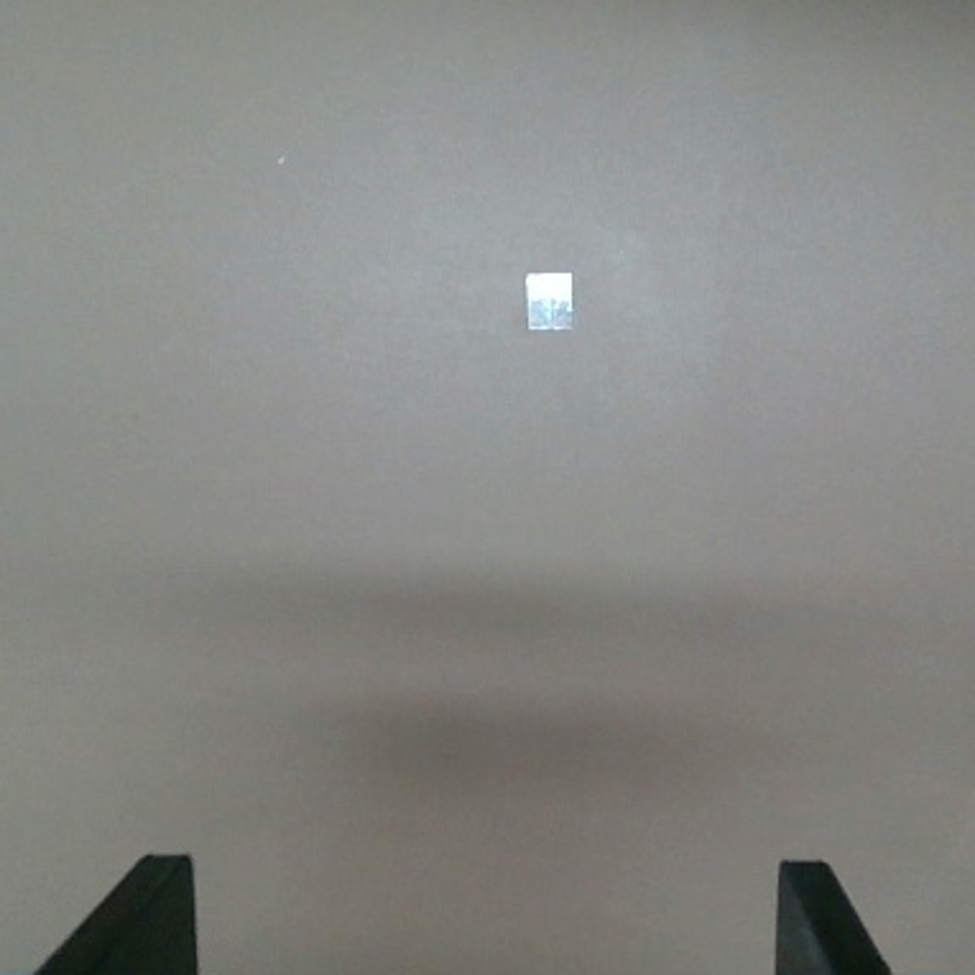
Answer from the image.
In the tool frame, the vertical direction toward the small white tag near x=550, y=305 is up.
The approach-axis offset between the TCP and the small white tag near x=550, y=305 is 384 mm.
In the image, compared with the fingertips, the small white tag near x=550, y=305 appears higher.
